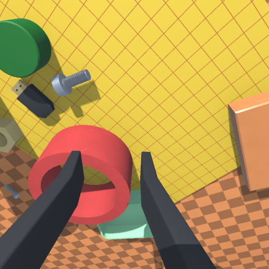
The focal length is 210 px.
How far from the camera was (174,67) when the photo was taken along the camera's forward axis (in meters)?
0.185

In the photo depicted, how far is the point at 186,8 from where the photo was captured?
161mm

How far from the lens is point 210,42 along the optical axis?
0.173 meters

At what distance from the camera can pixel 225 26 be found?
0.167 m

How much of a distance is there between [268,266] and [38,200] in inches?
16.56

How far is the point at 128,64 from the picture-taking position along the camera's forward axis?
186 millimetres

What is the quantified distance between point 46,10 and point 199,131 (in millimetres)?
175

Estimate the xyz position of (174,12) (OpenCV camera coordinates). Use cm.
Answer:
(3.0, -9.4, 16.3)

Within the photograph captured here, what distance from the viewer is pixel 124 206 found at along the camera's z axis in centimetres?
21.5

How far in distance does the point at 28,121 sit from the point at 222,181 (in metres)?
0.233

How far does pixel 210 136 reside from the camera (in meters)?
0.221

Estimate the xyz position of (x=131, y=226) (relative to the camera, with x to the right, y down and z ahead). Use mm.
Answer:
(-4, 131, 302)

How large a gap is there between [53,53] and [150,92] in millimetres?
93

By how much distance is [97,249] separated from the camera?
354mm

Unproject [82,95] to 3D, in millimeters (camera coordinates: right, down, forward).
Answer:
(-50, -38, 204)

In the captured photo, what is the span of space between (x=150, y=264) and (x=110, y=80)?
0.332m

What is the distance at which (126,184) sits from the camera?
19.8 centimetres
